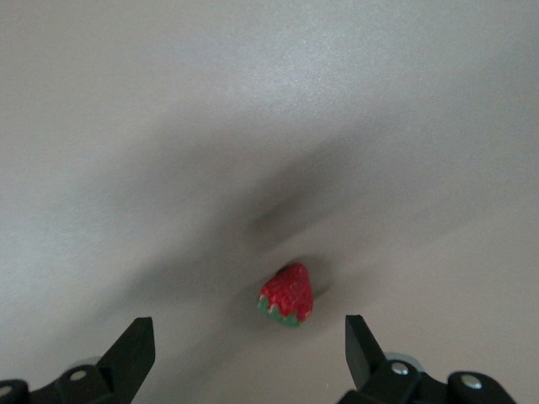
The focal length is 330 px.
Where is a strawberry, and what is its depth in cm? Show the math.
Position in the image: (285, 300)
Endpoints: (270, 316), (308, 278)
Apparent span = √((308 − 270)² + (316 − 278)²) = 54 px
True span ≈ 3.2 cm
Depth = focal length × true span / apparent span = 330 × 3.2 / 54 = 19.6 cm
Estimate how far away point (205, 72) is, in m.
0.175
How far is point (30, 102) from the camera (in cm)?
17.9
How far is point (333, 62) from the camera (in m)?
0.173
